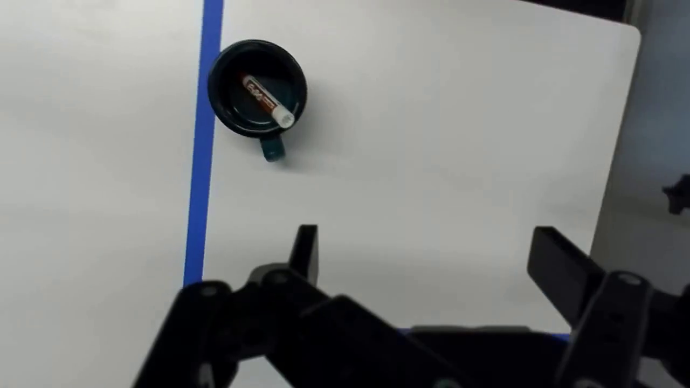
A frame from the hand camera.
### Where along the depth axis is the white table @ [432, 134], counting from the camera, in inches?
approximately 22.3 in

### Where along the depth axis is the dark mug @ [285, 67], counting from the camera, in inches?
approximately 17.1 in

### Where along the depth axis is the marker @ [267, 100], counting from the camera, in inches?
approximately 17.1 in

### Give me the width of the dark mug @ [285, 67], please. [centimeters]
approximately 10.5 cm

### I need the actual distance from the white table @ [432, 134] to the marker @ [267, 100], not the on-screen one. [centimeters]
approximately 24.7 cm

